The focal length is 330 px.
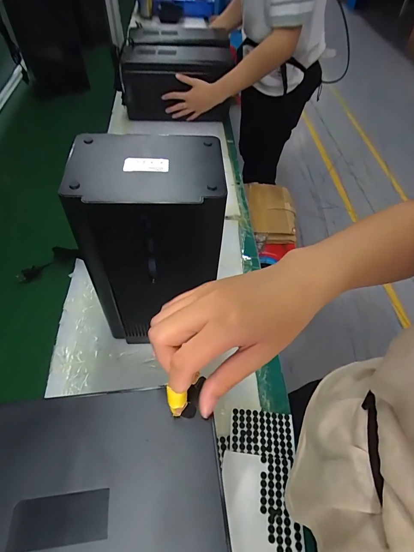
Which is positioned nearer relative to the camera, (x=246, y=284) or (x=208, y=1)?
(x=246, y=284)

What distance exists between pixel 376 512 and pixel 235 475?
0.240m

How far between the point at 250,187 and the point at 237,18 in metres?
1.402

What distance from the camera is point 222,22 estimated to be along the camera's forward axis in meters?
2.144

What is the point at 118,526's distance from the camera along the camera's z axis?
0.617 ft

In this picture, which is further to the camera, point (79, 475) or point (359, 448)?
point (359, 448)

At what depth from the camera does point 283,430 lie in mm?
556

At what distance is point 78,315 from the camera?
656 millimetres

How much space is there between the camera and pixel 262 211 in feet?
3.969

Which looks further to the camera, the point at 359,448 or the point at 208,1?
the point at 208,1

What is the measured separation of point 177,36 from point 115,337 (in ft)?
3.610

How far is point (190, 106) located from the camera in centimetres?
107.7

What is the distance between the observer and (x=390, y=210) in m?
0.346

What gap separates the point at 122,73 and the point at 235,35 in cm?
145.4

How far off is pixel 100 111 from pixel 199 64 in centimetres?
61.4

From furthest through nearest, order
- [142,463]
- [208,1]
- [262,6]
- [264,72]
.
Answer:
[208,1] → [264,72] → [262,6] → [142,463]

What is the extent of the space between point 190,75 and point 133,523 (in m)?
1.138

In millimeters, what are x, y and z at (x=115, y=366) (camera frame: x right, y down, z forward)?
(-173, 171, 615)

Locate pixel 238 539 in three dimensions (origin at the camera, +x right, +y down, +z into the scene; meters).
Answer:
(0.044, 0.366, 0.453)

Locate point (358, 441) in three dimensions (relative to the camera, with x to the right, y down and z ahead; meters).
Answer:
(0.162, 0.178, 0.350)

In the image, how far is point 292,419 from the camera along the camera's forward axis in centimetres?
56.7

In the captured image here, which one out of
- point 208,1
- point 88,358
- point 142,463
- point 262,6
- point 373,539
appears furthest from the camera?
point 208,1

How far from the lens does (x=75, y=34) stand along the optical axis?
1.179m
